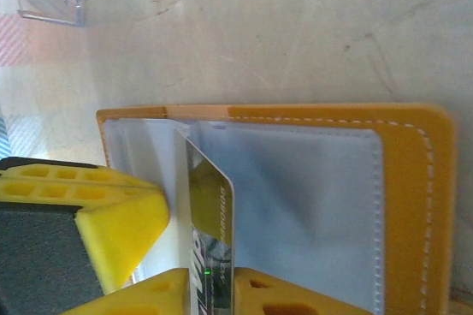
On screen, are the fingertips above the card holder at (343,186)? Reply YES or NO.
NO

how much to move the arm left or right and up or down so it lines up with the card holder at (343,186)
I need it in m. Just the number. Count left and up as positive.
(-0.033, +0.030)

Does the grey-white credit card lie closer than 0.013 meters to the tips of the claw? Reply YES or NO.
NO

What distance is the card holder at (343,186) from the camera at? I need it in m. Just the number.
0.083

